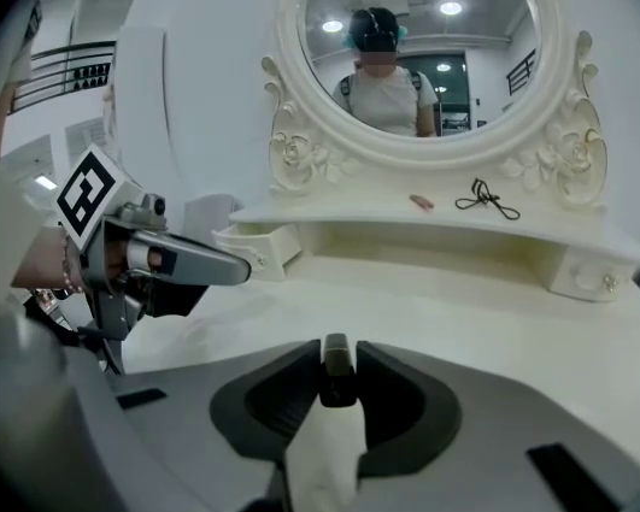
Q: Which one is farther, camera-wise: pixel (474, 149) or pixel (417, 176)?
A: I think pixel (417, 176).
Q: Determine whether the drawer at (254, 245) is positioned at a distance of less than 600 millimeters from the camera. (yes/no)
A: yes
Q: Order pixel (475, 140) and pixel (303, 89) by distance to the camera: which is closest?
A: That would be pixel (475, 140).
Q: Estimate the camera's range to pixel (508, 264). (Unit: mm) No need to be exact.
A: It's about 196 millimeters away.
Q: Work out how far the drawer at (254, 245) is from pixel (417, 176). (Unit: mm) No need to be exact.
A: Close to 277 millimeters.
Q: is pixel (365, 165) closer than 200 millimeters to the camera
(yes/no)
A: no
